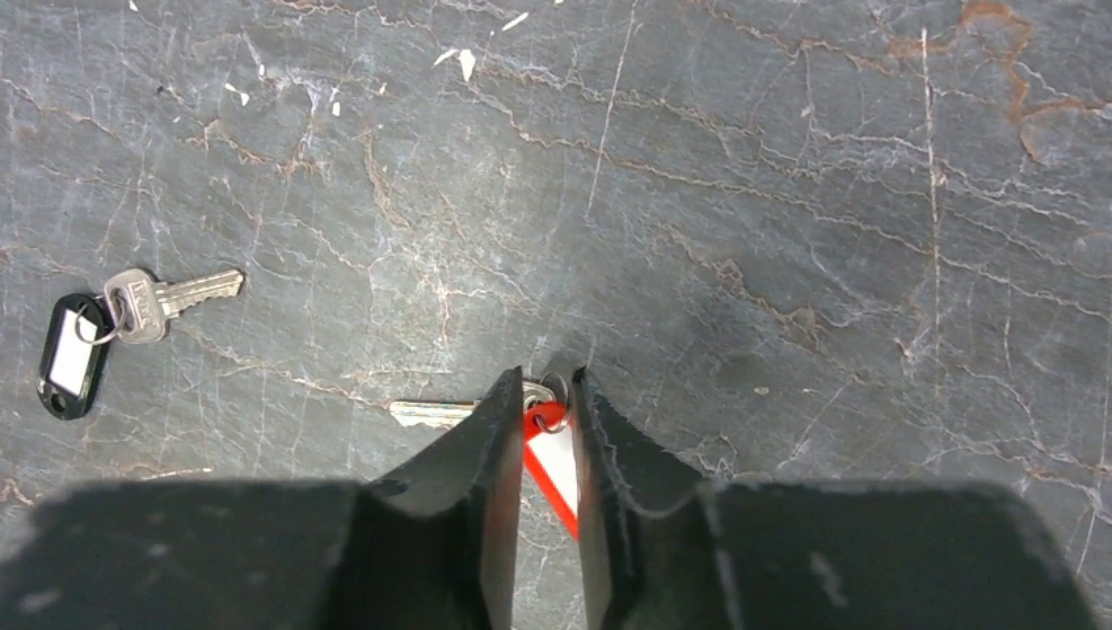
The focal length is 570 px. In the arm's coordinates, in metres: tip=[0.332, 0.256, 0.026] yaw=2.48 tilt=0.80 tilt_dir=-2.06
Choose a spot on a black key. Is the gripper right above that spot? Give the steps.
Black key: pixel (71, 366)
Going straight down, the gripper lands at: (557, 368)
Offset right in the picture: about -0.172 m
Offset up in the picture: about -0.006 m
Picture right, in the arm's axes = (cos(yaw), sin(yaw)) = (cos(2.48), sin(2.48)) = (-0.789, 0.614)
Picture up, in the arm's axes = (-sin(yaw), cos(yaw)) = (-0.614, -0.789)
Move = offset right * picture right + offset up * picture up = -0.172 * (-0.789, 0.614) + (-0.006) * (-0.614, -0.789) = (0.139, -0.101) m
New position = tip + move = (0.332, 0.256) + (0.139, -0.101) = (0.471, 0.155) m
Distance to move = sqrt(0.139^2 + (-0.101)^2) = 0.172 m
Lined up (within 0.02 m)? 0.172 >= 0.02, so no
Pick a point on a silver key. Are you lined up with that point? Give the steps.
Silver key: pixel (156, 301)
Going straight down, the gripper lands at: (557, 368)
Offset right in the picture: about -0.135 m
Offset up in the picture: about 0.018 m
Picture right, in the arm's axes = (cos(yaw), sin(yaw)) = (cos(2.48), sin(2.48)) = (-0.789, 0.614)
Picture up, in the arm's axes = (-sin(yaw), cos(yaw)) = (-0.614, -0.789)
Move = offset right * picture right + offset up * picture up = -0.135 * (-0.789, 0.614) + 0.018 * (-0.614, -0.789) = (0.095, -0.097) m
New position = tip + move = (0.332, 0.256) + (0.095, -0.097) = (0.427, 0.159) m
Distance to move = sqrt(0.095^2 + (-0.097)^2) = 0.136 m
Lined up (within 0.02 m)? 0.136 >= 0.02, so no
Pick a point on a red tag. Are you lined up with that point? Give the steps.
Red tag: pixel (550, 446)
Going straight down, the gripper lands at: (557, 368)
Offset right in the picture: about -0.002 m
Offset up in the picture: about -0.024 m
Picture right, in the arm's axes = (cos(yaw), sin(yaw)) = (cos(2.48), sin(2.48)) = (-0.789, 0.614)
Picture up, in the arm's axes = (-sin(yaw), cos(yaw)) = (-0.614, -0.789)
Move = offset right * picture right + offset up * picture up = -0.002 * (-0.789, 0.614) + (-0.024) * (-0.614, -0.789) = (0.016, 0.018) m
New position = tip + move = (0.332, 0.256) + (0.016, 0.018) = (0.348, 0.274) m
Distance to move = sqrt(0.016^2 + 0.018^2) = 0.024 m
Lined up (within 0.02 m)? 0.024 >= 0.02, so no
